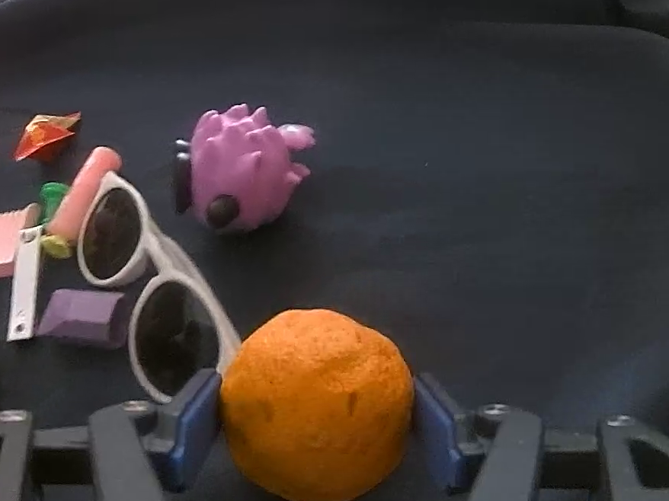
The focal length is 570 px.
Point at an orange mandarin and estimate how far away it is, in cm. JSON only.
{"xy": [318, 404], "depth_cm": 11.1}
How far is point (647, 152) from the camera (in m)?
0.24
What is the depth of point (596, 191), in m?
0.23
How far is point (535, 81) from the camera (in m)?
0.28
